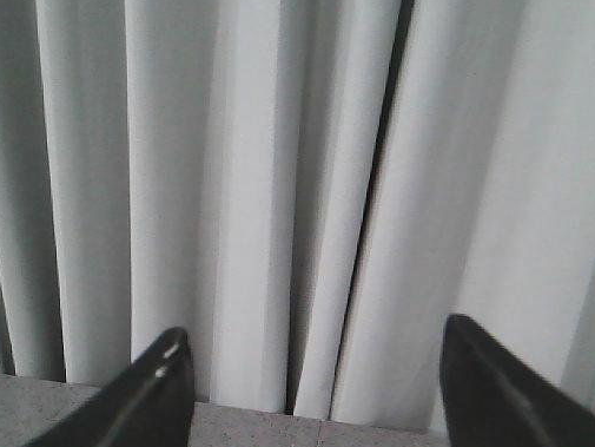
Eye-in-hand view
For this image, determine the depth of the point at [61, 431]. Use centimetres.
7.8
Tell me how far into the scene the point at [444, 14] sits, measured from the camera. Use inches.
20.1
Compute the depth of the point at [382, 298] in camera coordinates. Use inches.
24.2
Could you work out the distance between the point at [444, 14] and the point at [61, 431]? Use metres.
0.508
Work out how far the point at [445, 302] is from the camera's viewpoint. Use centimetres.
65.3
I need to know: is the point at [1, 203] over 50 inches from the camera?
no
